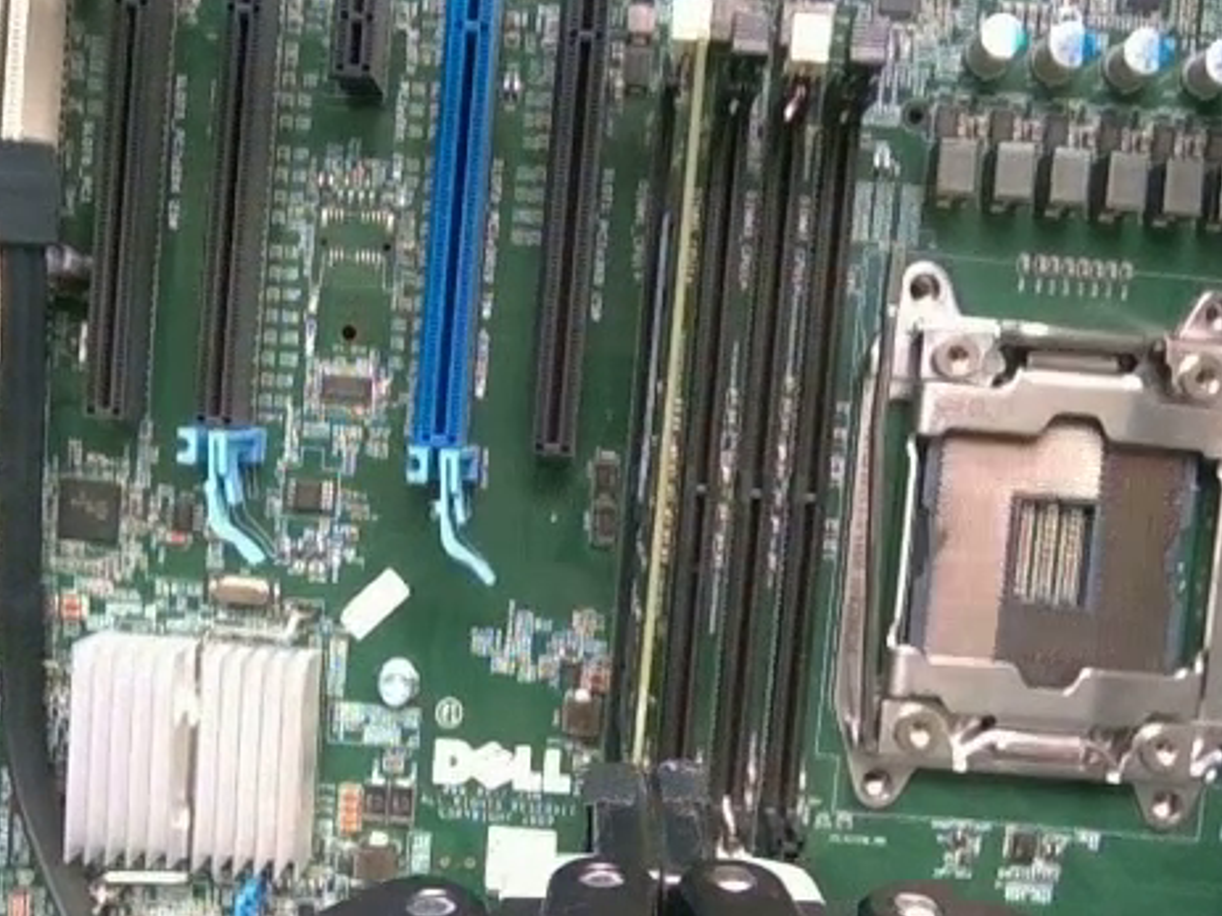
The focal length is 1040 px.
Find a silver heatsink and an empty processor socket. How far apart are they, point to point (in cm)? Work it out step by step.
Silver heatsink: at (191, 756), depth: about 19.2 cm
Empty processor socket: at (1049, 545), depth: about 19.5 cm
Difference in the image plane: about 16.6 cm
Depth difference = 19.5 - 19.2 = 0.3 cm
Straight-line distance = sqrt(difference in the image plane^2 + depth difference^2) = sqrt(16.6^2 + 0.3^2) = 16.6 cm
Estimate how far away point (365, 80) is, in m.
0.187
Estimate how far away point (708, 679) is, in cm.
19.7
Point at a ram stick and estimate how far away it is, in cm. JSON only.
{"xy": [663, 410], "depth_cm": 19.5}
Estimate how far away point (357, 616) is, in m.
0.199
